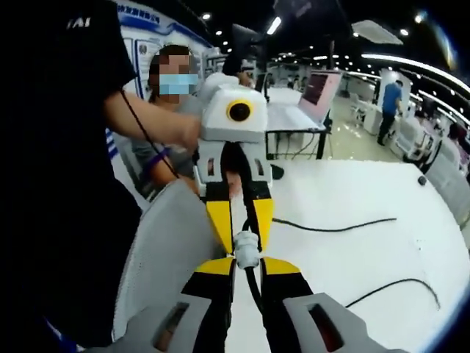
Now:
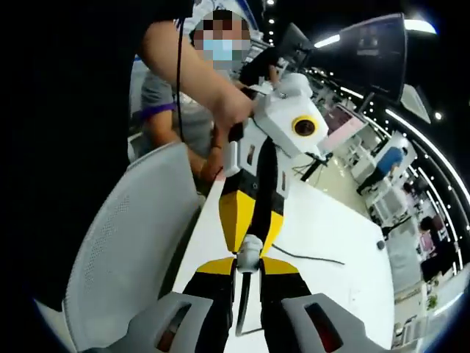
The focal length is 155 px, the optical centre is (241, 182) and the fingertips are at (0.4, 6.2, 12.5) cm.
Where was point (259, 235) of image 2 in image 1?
[254, 227]
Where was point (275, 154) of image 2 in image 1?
[241, 149]
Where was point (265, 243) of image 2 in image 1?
[260, 234]
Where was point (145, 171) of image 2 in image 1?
[156, 215]
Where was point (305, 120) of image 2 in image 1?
[234, 107]
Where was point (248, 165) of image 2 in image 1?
[211, 177]
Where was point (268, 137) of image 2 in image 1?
[225, 142]
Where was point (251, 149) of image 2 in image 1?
[210, 163]
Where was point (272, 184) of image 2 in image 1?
[248, 175]
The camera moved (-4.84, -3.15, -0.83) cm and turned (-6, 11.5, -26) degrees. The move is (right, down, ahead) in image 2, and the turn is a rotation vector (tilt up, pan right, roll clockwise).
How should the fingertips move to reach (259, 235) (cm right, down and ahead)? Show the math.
Same point in image 1: (254, 227)
Lens distortion: small
Without the rotation = (254, 227) rotated by (6, -11.5, 26) degrees = (207, 205)
Shift in x = 207 - 259 = -52 px
Pixels from centre = 207 - 241 = -34 px
Depth = (focal length · move right - pixels from centre · move ahead) / shift = (155 · (-4.84) - (-34) · (-0.83)) / (-52) = (-750.2 - 28.22) / (-52) = -778.42 / (-52) = 15.0 cm
Right of the camera ≈ 1.8 cm
Down from the camera ≈ 5.4 cm
Offset = (right, down, depth) - fingertips = (1.8, 5.4, 15.0) - (0.4, 6.2, 12.5) = (1.4, -0.8, 2.5) cm
Is that point where the fingertips would close? no
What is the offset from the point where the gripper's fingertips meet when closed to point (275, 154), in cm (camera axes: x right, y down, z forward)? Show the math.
Same point in image 1: (241, 149)
Lens distortion: small
Without the rotation = (241, 149) rotated by (6, -11.5, 26) degrees = (229, 128)
Shift in x = 229 - 275 = -46 px
Pixels from centre = 229 - 241 = -12 px
Depth = (focal length · move right - pixels from centre · move ahead) / shift = (155 · (-4.84) - (-12) · (-0.83)) / (-46) = (-750.2 - 9.96) / (-46) = -760.16 / (-46) = 16.5 cm
Right of the camera = (x - centre x) · depth / focal length = (275 - 241) · 16.5 / 155 = 3.6 cm
Down from the camera = (y - centre y) · depth / focal length = (154 - 182) · 16.5 / 155 = -3.0 cm
Offset = (right, down, depth) - fingertips = (3.6, -3.0, 16.5) - (0.4, 6.2, 12.5) = (3.2, -9.2, 4.0) cm
Is that point where the fingertips would close? no
